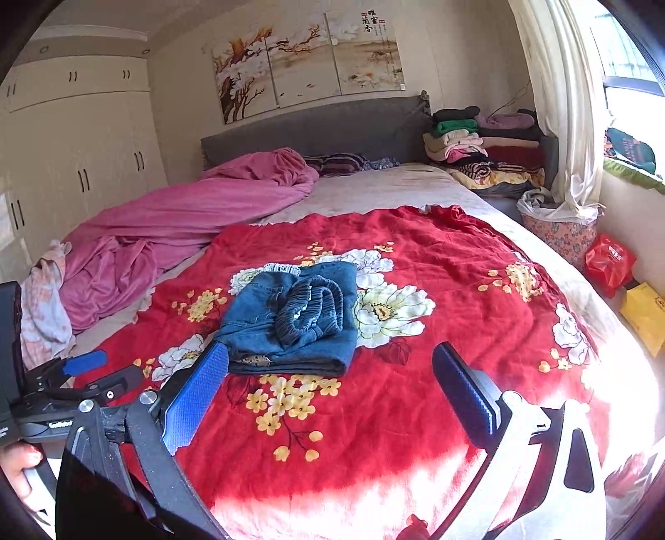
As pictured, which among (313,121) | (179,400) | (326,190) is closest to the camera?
(179,400)

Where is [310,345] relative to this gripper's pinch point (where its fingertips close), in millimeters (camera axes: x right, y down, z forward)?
(-25, 51, 171)

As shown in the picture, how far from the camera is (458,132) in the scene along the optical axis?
1421 millimetres

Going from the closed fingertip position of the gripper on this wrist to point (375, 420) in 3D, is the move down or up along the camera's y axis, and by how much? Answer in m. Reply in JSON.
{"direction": "down", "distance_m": 0.107}

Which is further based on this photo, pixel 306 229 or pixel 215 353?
pixel 306 229

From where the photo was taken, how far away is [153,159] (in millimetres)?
2220

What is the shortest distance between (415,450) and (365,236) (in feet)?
1.650

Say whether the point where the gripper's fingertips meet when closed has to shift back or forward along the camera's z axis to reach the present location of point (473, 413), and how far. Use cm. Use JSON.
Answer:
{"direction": "back", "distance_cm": 6.2}

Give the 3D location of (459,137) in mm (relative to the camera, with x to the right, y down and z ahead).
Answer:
(895, -937, 1414)

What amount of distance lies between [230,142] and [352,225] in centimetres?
207.0

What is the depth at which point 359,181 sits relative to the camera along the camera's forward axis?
138.9 centimetres

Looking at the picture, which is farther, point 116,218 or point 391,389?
point 116,218

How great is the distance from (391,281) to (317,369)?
0.707 ft

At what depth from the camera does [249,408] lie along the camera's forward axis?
0.823 ft

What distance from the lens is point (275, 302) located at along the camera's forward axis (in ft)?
1.184

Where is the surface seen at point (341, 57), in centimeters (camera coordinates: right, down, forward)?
(10.5, -199.2, 172.5)

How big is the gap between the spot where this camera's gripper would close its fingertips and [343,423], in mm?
145

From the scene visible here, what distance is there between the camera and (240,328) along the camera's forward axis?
298mm

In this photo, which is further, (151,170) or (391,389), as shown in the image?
(151,170)

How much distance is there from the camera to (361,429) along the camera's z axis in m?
0.210

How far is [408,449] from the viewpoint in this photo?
0.589ft

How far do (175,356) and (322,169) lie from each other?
1.763 m

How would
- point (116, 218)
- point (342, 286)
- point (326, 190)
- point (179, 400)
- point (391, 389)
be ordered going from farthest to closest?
point (326, 190)
point (116, 218)
point (342, 286)
point (391, 389)
point (179, 400)

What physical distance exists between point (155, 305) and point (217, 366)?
0.516 metres

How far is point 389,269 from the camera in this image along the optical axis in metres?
0.462

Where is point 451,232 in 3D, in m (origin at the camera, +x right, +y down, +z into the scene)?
(0.301, -0.101, 0.575)

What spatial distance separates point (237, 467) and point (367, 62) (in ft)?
8.716
